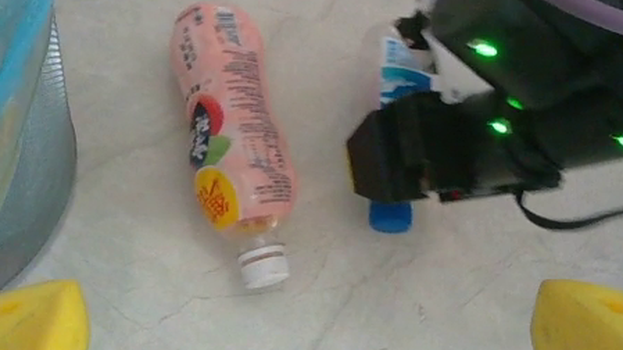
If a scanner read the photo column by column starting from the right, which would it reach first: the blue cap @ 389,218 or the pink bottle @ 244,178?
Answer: the blue cap
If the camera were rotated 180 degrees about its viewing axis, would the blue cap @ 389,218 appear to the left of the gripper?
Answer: yes
